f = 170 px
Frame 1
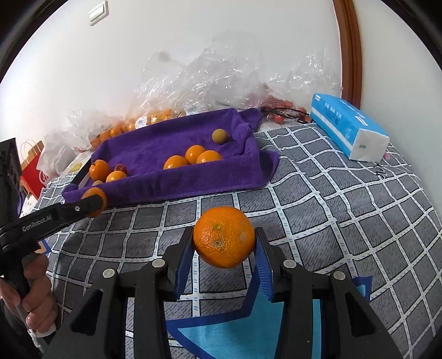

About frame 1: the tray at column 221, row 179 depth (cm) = 19.2
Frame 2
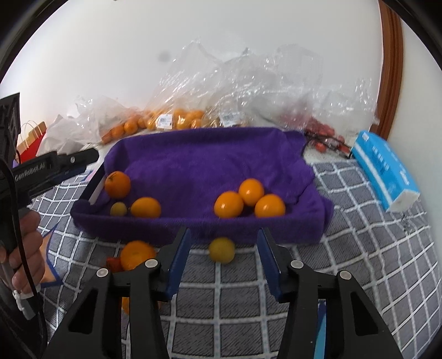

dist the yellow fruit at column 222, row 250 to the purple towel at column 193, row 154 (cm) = 19.6
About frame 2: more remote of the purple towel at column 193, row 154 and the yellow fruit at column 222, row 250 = purple towel
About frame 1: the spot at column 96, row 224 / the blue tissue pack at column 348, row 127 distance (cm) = 38.6
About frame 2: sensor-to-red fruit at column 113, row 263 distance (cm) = 14.1
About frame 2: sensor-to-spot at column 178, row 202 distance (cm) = 22.2
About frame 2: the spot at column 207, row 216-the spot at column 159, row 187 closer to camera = spot at column 207, row 216
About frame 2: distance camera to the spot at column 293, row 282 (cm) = 6.6
